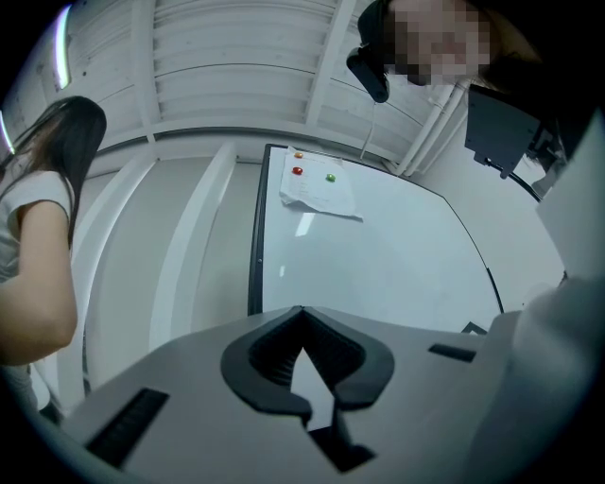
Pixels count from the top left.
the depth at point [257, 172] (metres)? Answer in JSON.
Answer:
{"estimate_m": 1.209}
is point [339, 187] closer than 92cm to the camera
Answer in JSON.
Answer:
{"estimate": true}
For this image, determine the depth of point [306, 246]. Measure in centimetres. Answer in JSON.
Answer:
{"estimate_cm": 26.6}
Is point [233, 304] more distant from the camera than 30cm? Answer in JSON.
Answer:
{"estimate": true}
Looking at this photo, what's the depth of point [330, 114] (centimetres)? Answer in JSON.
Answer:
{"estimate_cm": 122.9}
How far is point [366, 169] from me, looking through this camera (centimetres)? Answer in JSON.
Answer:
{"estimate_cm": 54.3}
